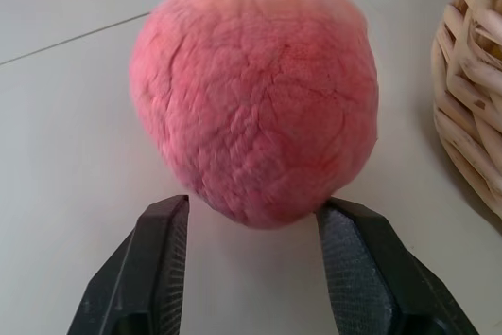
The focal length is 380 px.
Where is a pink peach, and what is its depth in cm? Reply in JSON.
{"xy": [255, 94], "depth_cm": 7.6}
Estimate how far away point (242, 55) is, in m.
0.078
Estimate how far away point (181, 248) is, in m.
0.089
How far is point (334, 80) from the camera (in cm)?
7.9
